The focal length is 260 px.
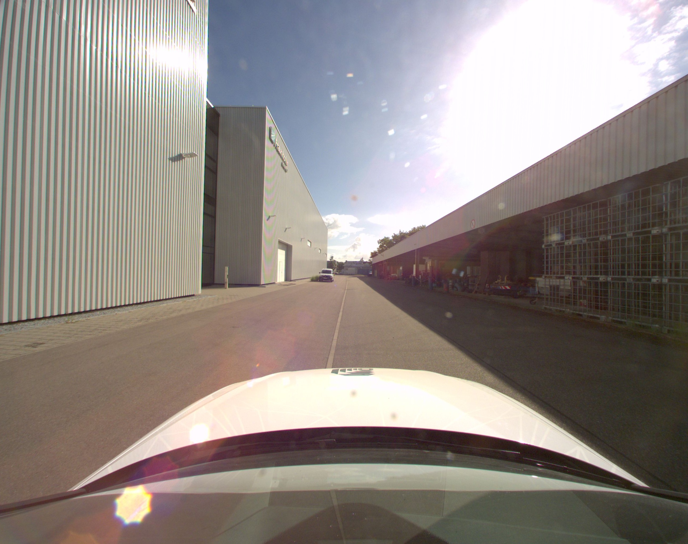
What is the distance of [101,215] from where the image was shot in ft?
24.0

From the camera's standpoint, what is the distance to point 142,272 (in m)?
8.74

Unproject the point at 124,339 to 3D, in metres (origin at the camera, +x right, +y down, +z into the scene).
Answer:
(-4.35, 1.33, 4.99)

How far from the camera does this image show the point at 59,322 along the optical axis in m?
6.01

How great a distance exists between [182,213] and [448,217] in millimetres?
16568

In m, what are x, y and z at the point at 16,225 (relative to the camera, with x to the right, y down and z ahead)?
(-7.03, -0.93, 5.45)

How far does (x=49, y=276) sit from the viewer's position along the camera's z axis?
606cm

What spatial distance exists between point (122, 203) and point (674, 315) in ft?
49.5

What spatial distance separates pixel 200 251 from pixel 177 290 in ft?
7.63

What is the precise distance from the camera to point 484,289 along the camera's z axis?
14503 mm

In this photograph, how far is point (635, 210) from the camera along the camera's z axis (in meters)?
7.24

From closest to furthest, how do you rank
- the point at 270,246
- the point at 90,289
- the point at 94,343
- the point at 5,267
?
the point at 94,343
the point at 5,267
the point at 90,289
the point at 270,246

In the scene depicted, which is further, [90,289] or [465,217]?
[465,217]

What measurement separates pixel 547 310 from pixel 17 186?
49.5ft

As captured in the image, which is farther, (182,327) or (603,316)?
(603,316)

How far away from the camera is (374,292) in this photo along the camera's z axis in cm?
1910

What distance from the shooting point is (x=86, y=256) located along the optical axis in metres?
6.93

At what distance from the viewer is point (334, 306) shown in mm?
11045

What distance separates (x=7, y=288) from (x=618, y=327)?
14.0m

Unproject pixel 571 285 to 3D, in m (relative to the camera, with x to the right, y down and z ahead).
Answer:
(7.28, 0.50, 8.42)

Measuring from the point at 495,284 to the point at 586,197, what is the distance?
5.97 m

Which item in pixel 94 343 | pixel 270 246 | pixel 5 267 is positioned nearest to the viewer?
pixel 94 343

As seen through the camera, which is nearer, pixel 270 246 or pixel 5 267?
pixel 5 267
